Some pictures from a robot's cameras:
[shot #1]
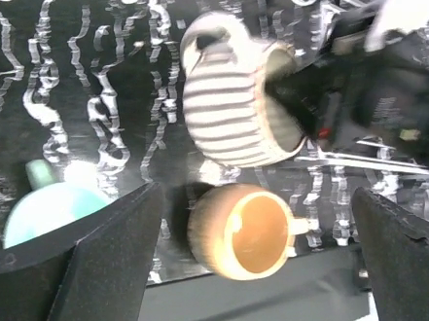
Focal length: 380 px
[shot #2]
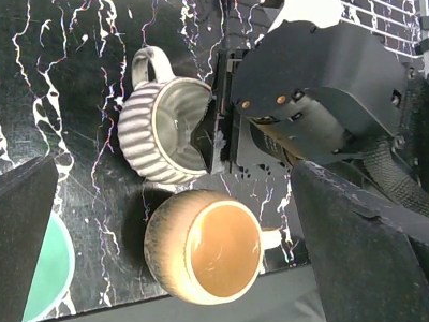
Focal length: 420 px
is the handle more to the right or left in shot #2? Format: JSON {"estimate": "left"}
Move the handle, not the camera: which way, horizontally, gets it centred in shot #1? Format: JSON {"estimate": "right"}
